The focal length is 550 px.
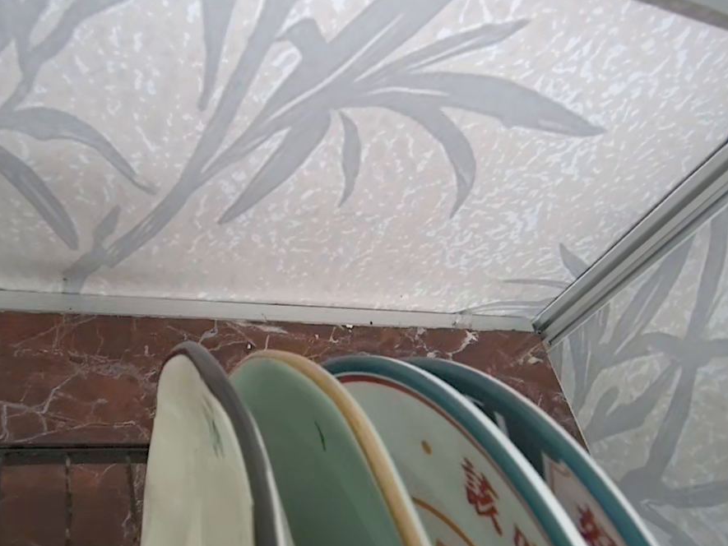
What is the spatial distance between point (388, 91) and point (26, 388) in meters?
0.380

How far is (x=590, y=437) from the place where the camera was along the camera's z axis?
0.746 meters

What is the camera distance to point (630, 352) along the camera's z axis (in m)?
0.712

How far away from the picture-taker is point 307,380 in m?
0.122

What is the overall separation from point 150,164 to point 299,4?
0.543ft

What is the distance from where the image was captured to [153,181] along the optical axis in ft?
1.523

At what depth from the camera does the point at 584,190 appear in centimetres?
63.1

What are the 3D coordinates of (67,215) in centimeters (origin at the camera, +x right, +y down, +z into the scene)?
(-26.1, -4.7, 46.2)

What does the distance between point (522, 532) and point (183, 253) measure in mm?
474

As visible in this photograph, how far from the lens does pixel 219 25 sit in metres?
0.391

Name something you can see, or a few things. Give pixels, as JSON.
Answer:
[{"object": "cream floral plate", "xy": [191, 534]}, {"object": "pale teal plate", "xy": [309, 483]}]

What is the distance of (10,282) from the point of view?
490 millimetres

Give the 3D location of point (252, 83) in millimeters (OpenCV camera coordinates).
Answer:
(-87, -130, 429)

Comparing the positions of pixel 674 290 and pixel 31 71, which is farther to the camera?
pixel 674 290

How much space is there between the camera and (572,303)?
764mm

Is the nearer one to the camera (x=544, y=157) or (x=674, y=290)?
(x=544, y=157)

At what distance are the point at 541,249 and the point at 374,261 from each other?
20.3 cm

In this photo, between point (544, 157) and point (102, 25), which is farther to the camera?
point (544, 157)
